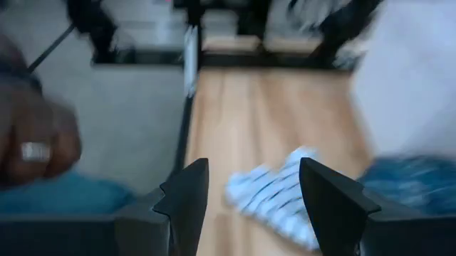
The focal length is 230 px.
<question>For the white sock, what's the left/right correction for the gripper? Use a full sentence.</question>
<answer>The lateral offset of the white sock from the gripper fingertips is 42 millimetres right.</answer>
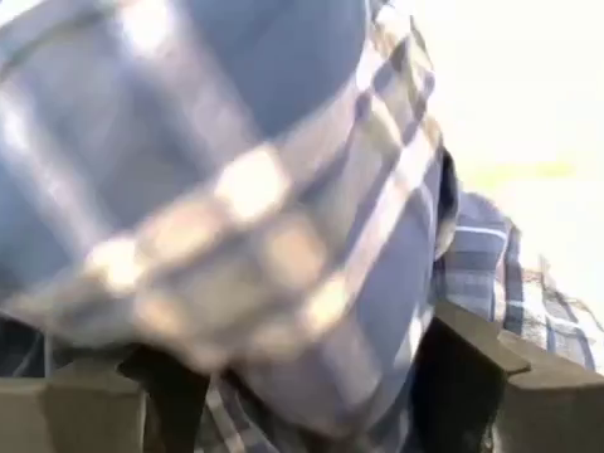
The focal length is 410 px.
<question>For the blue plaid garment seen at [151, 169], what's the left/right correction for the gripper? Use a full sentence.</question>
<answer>The lateral offset of the blue plaid garment from the gripper fingertips is 25 millimetres left.</answer>
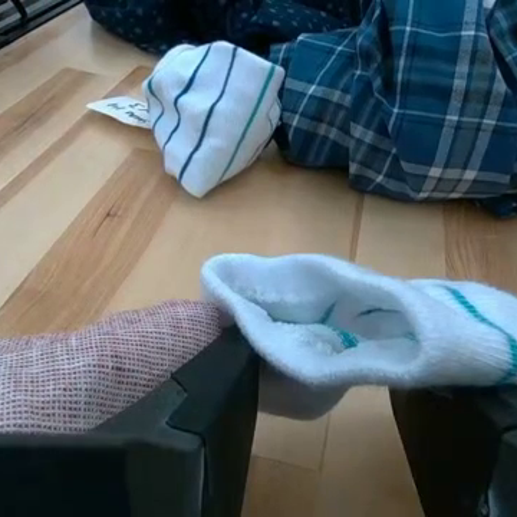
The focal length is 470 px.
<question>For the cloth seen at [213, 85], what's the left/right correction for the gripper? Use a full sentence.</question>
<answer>The lateral offset of the cloth seen at [213, 85] from the gripper fingertips is 42 millimetres left.</answer>
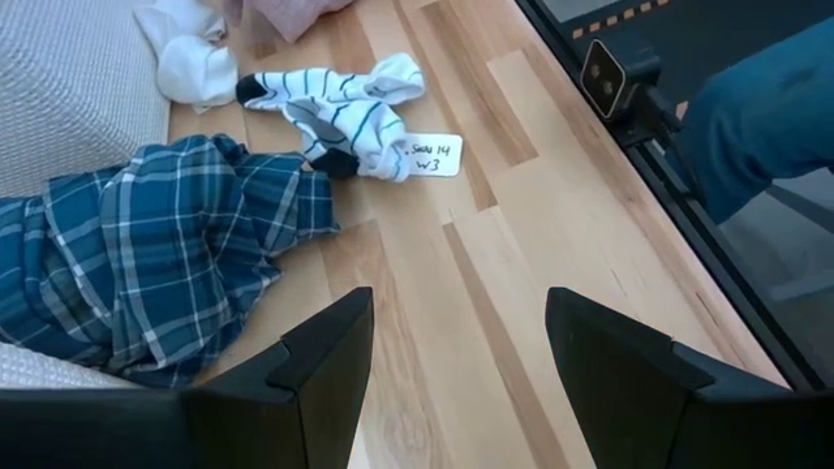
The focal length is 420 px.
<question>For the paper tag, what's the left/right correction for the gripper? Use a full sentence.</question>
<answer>The lateral offset of the paper tag from the gripper fingertips is 1 millimetre left.</answer>
